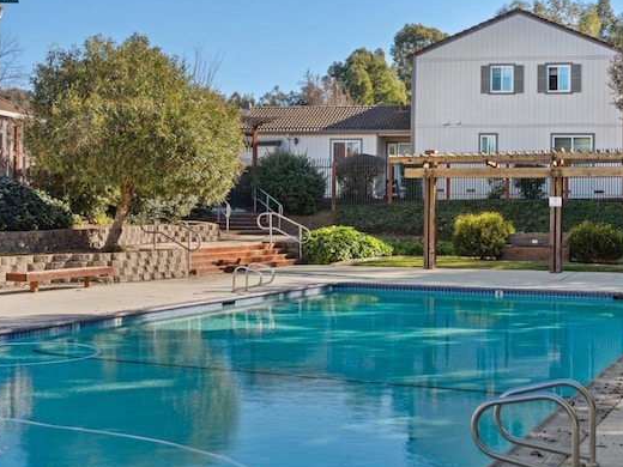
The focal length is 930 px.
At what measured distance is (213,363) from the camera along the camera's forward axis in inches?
446

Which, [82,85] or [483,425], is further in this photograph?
[82,85]

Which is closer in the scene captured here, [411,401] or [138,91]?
[411,401]

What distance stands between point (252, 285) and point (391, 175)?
42.9 feet

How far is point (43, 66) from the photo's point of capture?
22026 millimetres

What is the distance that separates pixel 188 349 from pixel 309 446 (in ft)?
16.8

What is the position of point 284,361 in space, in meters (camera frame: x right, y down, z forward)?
(-0.34, 1.59, 11.56)

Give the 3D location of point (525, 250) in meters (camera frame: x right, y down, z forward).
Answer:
(5.86, 0.48, 25.29)

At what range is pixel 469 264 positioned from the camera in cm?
2435

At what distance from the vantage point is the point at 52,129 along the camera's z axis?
19091mm

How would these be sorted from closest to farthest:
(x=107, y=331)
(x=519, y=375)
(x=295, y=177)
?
(x=519, y=375) → (x=107, y=331) → (x=295, y=177)

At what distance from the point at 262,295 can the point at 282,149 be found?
63.5 ft

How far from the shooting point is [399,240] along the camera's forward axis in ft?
97.4

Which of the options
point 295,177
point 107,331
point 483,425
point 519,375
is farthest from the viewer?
point 295,177

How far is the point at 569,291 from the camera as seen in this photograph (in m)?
18.1

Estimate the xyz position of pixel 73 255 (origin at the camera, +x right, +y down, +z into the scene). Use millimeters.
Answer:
(-4741, 442, 18549)

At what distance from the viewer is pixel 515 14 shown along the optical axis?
33651 millimetres

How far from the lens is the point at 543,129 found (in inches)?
1313

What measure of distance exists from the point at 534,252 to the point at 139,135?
11.9 meters

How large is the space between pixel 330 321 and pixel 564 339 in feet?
12.9

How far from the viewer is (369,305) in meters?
17.7

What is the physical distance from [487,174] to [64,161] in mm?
10281
